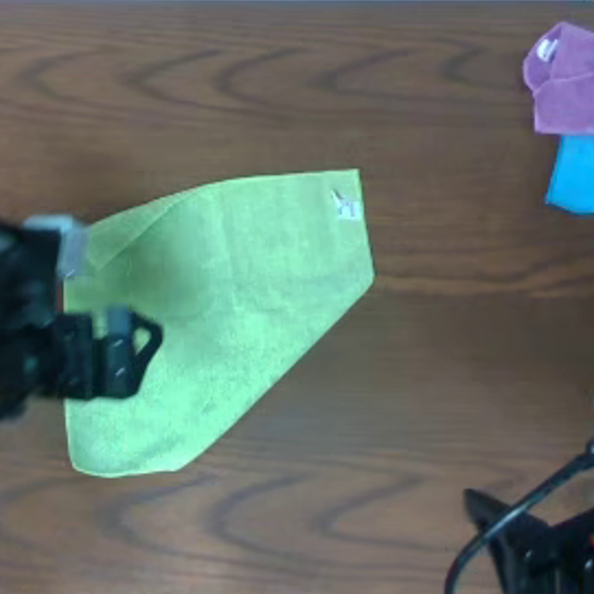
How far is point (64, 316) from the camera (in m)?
0.689
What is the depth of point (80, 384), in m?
0.695
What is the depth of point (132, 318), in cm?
69.7
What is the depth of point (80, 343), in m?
0.687
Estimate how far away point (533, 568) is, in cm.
48.7
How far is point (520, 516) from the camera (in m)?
0.508
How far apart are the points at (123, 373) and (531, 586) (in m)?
0.315
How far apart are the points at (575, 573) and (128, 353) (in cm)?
33.3
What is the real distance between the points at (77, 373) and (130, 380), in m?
0.037
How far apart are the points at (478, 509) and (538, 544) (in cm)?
6.9
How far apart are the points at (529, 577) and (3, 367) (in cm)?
34.5
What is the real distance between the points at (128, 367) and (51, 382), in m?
0.055
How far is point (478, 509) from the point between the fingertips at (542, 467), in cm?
5.6
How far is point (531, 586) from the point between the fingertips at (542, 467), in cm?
10.3
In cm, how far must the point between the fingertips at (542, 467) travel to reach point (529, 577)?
10.5
